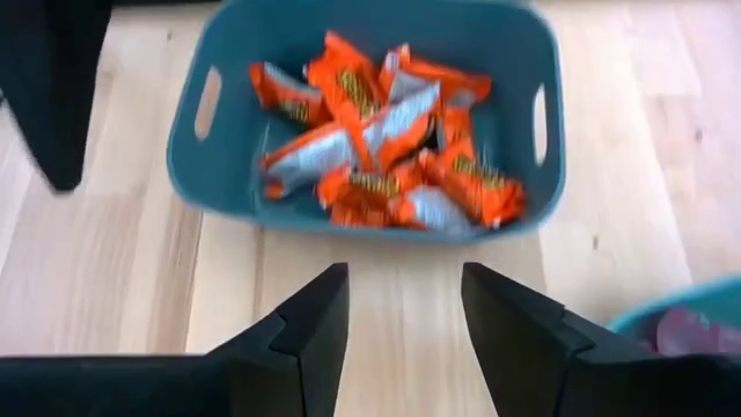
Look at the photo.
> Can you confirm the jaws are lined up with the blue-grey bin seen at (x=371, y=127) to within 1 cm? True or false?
False.
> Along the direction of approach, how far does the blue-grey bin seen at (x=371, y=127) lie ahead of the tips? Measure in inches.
6.1 in.
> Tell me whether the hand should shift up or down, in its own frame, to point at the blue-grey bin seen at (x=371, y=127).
Up.
